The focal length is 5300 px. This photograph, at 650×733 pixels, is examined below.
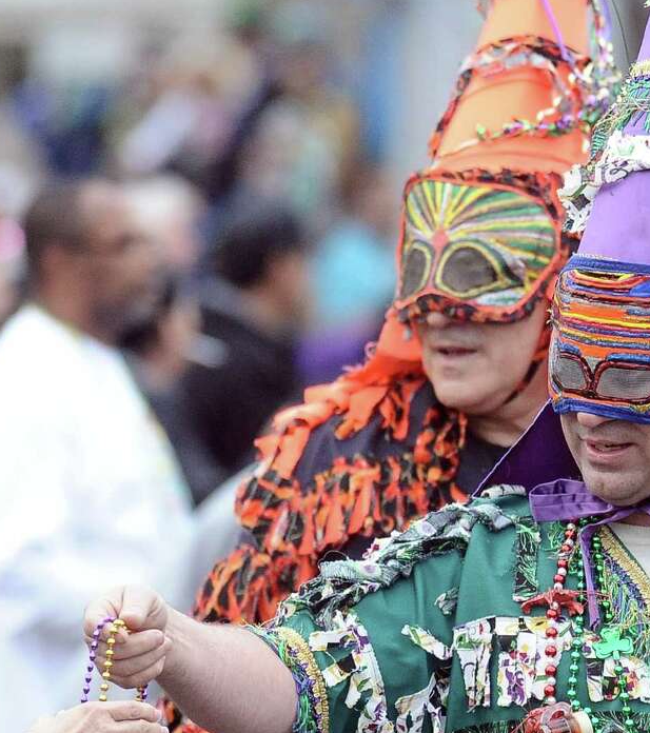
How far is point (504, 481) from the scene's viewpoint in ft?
23.4

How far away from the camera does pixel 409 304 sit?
8.35m

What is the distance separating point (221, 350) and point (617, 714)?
784cm

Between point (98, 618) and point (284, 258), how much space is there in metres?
9.01

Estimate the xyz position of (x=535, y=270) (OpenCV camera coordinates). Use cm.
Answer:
(33, -15, 834)

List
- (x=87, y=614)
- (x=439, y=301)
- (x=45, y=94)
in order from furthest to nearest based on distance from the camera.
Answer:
(x=45, y=94)
(x=439, y=301)
(x=87, y=614)

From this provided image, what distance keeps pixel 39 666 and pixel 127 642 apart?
5017 millimetres

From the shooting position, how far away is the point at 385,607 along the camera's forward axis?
6.80m

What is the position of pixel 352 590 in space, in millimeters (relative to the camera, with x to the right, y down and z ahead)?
(35, 288, 6816)

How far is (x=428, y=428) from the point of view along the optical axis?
8.47 m

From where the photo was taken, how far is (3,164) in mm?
46735

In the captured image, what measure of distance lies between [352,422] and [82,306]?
140 inches

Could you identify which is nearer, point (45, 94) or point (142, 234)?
point (142, 234)

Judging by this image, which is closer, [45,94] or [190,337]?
[190,337]

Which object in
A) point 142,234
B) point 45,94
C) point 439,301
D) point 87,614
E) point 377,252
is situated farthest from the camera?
point 45,94

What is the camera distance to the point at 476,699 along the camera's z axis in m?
6.73

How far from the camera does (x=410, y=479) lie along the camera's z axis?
27.4 ft

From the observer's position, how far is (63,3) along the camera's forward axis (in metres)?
77.6

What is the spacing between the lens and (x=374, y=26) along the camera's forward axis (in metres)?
37.0

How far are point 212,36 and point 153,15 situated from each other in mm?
33122

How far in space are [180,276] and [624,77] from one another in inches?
238

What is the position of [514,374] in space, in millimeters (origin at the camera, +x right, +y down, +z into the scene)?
(297, 12, 8303)

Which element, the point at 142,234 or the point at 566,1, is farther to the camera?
the point at 142,234
